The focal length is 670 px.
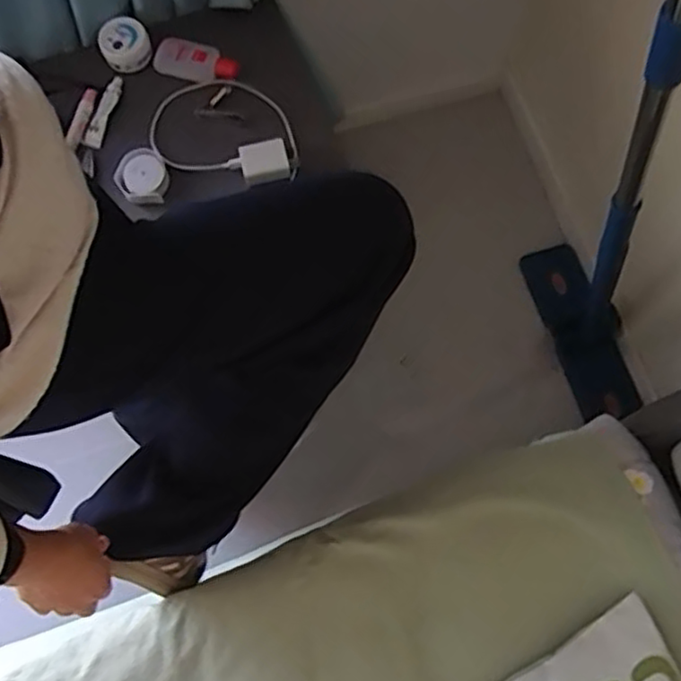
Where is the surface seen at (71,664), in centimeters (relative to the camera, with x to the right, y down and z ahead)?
(-28.3, 34.1, 70.9)

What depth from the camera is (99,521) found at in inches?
25.09

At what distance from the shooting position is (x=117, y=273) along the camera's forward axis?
65.1 cm

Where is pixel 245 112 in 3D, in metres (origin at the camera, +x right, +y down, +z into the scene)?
(-0.130, -0.311, 0.921)

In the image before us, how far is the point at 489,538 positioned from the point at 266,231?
0.40 m

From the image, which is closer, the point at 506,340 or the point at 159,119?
the point at 159,119

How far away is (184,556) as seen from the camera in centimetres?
72.6

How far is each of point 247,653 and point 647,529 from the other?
1.417ft

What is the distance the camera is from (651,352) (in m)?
1.18

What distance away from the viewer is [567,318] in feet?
4.13

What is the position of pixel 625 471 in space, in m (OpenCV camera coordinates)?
(0.308, 0.141, 0.727)

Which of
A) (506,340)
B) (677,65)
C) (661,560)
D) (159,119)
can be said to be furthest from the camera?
(506,340)

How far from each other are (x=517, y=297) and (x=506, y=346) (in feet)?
0.35

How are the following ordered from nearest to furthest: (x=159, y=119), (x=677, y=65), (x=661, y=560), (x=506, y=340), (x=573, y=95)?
1. (x=677, y=65)
2. (x=661, y=560)
3. (x=159, y=119)
4. (x=573, y=95)
5. (x=506, y=340)

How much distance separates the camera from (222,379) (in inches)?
25.94

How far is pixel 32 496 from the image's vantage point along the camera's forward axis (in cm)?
49.4

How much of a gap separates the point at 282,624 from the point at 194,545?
125mm

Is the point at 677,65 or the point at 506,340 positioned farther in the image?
the point at 506,340

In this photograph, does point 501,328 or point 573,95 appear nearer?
point 573,95

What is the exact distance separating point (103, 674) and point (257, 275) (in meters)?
0.45

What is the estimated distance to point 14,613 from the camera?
125.1cm

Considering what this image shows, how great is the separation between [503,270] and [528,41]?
410 millimetres

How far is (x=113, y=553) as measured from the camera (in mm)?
657
